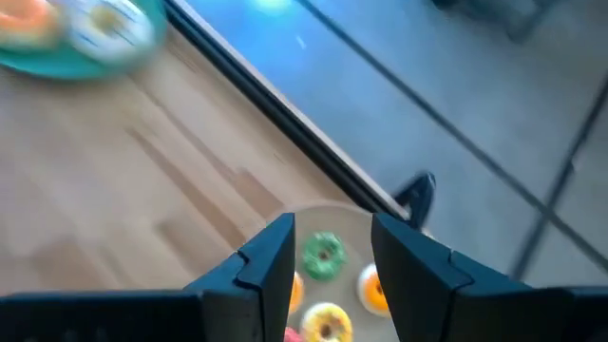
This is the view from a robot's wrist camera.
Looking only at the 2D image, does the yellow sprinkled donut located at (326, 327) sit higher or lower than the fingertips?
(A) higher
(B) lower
(B) lower

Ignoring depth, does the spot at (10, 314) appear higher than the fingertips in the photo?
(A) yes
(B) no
(B) no

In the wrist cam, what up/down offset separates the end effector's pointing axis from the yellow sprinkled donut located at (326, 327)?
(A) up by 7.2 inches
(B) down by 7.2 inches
(B) down by 7.2 inches

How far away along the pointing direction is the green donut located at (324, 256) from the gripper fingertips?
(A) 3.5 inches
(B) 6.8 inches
(B) 6.8 inches

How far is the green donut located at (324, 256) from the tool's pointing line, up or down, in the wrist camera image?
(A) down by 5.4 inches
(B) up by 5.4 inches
(A) down by 5.4 inches

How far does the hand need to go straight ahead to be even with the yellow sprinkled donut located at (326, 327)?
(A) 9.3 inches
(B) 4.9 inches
(B) 4.9 inches

